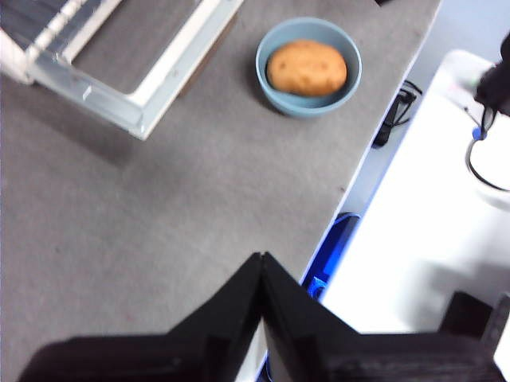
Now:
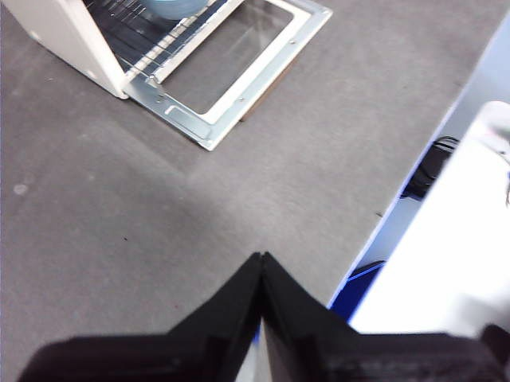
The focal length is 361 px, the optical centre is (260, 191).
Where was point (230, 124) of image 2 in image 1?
[166, 103]
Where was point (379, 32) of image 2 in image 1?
out of view
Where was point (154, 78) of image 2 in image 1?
[62, 56]
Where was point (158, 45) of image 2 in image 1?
[63, 13]
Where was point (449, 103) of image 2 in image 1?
[408, 56]
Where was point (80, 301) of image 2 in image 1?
[14, 329]
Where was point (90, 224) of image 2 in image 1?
[12, 238]
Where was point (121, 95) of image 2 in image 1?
[25, 78]
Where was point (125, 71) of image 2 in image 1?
[24, 49]
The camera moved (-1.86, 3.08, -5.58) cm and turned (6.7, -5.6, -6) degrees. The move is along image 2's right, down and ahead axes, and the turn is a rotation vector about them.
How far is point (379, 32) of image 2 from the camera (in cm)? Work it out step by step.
In image 1: out of view, so can't triangulate
Estimated depth ≈ 58.4 cm
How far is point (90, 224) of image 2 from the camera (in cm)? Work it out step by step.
In image 1: (12, 238)
Lens distortion: small
Corrected for the turn = (12, 238) rotated by (-6.7, 5.6, 6) degrees = (52, 254)
Shift in x = 52 - 90 = -38 px
Pixels from centre = 52 - 260 = -208 px
Depth = (focal length * move right - pixels from centre * move ahead) / shift = (361 * (-1.86) - (-208) * (-5.58)) / (-38) = (-671.46 - 1160.64) / (-38) = -1832.1 / (-38) = 48.2 cm
